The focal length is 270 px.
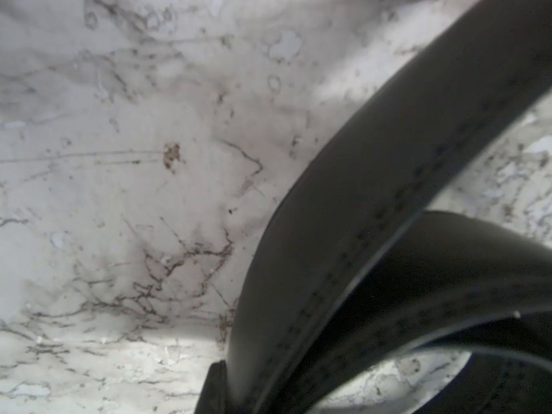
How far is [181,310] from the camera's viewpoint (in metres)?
0.096

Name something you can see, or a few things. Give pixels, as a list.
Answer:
- coiled belt [347, 226]

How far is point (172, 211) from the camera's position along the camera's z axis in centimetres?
8.4

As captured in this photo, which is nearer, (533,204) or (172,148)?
(172,148)

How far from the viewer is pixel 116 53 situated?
0.225 feet

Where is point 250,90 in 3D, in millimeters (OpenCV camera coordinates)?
(-8, -31, 79)

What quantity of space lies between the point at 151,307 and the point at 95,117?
0.063 m

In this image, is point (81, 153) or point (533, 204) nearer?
point (81, 153)

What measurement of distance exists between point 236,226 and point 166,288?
0.111 feet

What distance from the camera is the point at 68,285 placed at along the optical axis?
83mm

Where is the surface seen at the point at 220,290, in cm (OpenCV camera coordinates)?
(-2.1, 2.9, 9.7)

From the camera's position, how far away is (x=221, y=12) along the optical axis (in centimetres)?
7.2

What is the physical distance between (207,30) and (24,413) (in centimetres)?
15.6

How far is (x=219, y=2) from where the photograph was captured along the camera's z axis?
71 mm

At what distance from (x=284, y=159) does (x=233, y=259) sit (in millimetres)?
37

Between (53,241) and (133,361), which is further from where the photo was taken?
(133,361)

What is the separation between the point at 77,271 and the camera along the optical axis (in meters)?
0.083

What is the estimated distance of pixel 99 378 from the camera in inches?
3.85
